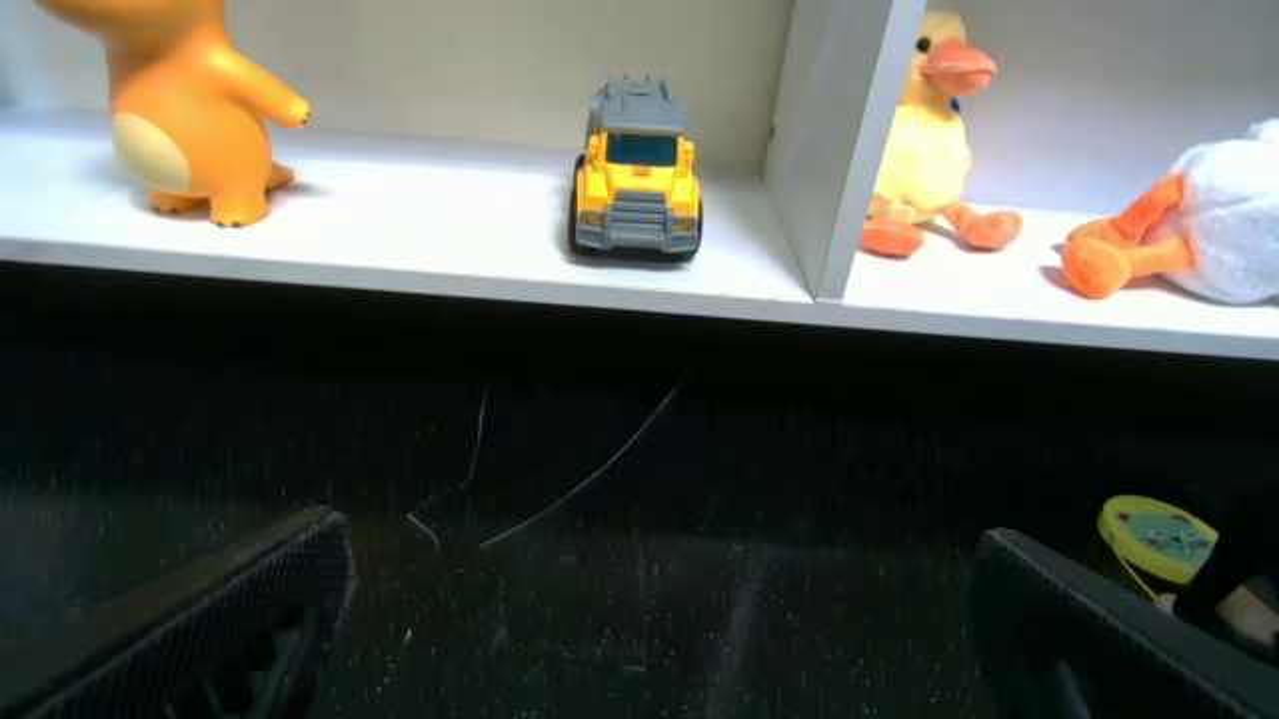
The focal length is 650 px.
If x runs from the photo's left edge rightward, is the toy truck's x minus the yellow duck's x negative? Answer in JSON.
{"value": "yes"}
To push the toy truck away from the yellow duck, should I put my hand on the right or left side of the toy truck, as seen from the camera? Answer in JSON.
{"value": "right"}
